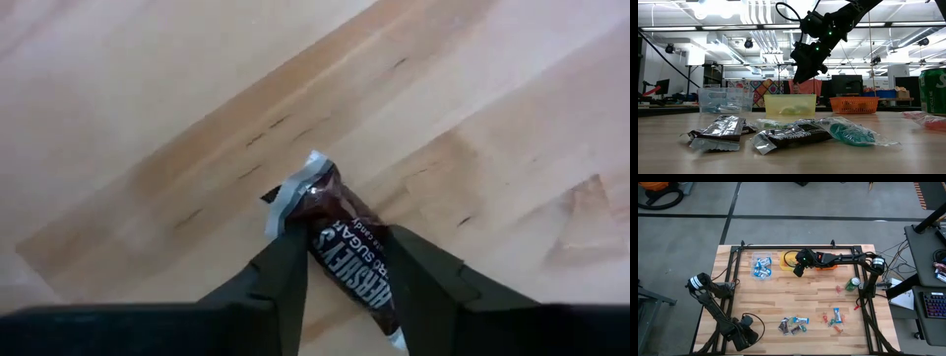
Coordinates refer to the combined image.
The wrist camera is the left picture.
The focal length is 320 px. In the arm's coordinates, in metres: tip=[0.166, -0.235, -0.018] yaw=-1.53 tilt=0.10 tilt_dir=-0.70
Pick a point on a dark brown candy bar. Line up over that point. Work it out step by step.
Dark brown candy bar: pixel (343, 258)
Spot straight below the gripper: (347, 236)
Offset right in the picture ≈ -0.003 m
Offset up in the picture ≈ 0.000 m
Picture right, in the arm's axes = (cos(yaw), sin(yaw)) = (cos(-1.53), sin(-1.53)) = (0.041, -0.999)
Picture up, in the arm's axes = (-sin(yaw), cos(yaw)) = (0.999, 0.041)
Move = offset right * picture right + offset up * picture up = -0.003 * (0.041, -0.999) + 0.000 * (0.999, 0.041) = (0.000, 0.003) m
Target = tip + move = (0.166, -0.235) + (0.000, 0.003) = (0.166, -0.232) m
Length of the move = sqrt(0.000^2 + 0.003^2) = 0.003 m
Lined up before the move (within 0.02 m)? 0.003 < 0.02, so yes
